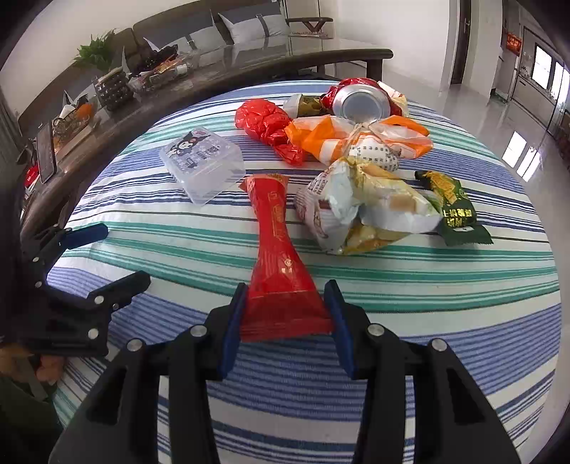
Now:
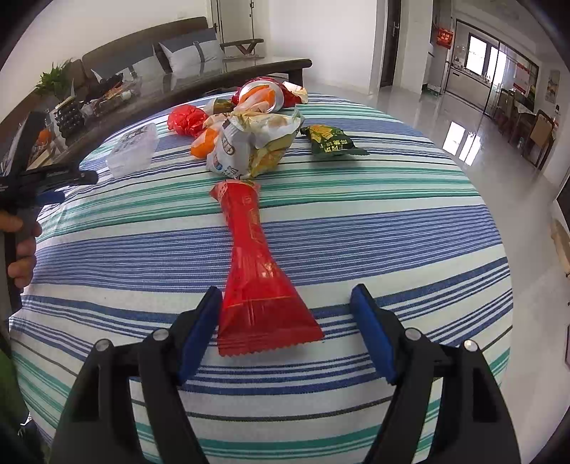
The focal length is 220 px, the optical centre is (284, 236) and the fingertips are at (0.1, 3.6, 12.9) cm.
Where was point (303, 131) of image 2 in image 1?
[419, 175]
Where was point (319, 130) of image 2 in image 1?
[441, 184]
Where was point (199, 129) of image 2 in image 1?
[281, 140]
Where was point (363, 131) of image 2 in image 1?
[472, 180]
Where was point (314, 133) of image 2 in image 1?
[436, 189]
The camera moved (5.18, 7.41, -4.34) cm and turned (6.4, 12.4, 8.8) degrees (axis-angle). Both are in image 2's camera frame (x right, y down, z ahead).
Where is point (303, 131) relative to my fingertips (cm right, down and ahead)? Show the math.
In image 1: (419, 175)
Lens distortion: large, but it mostly cancels out here
Corrected for the turn = (419, 175) rotated by (-6.4, -12.4, -8.8) degrees = (350, 191)
Parallax in y = 191 - 131 = 60 px
Pixels from centre = 191 - 236 = -45 px
Depth = (focal length * move down - pixels from centre * move ahead) / parallax = (220 * 7.41 - (-45) * (-4.34)) / 60 = (1630.2 - 195.3) / 60 = 1434.9 / 60 = 23.9 cm
Right of the camera ~ 2.3 cm
Down from the camera ~ -12.5 cm
Offset = (right, down, depth) - fingertips = (2.3, -12.5, 23.9) - (0.1, 3.6, 12.9) = (2.2, -16.1, 11.0) cm
Would closing now pinch that exact spot? no
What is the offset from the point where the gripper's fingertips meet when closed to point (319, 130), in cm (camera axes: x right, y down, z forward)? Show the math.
In image 1: (441, 184)
Lens distortion: large, but it mostly cancels out here
Corrected for the turn = (441, 184) rotated by (-6.4, -12.4, -8.8) degrees = (369, 197)
Parallax in y = 197 - 130 = 67 px
Pixels from centre = 197 - 236 = -39 px
Depth = (focal length * move down - pixels from centre * move ahead) / parallax = (220 * 7.41 - (-39) * (-4.34)) / 67 = (1630.2 - 169.26) / 67 = 1460.94 / 67 = 21.8 cm
Right of the camera ~ 3.8 cm
Down from the camera ~ -11.6 cm
Offset = (right, down, depth) - fingertips = (3.8, -11.6, 21.8) - (0.1, 3.6, 12.9) = (3.7, -15.2, 8.9) cm
Would closing now pinch that exact spot? no
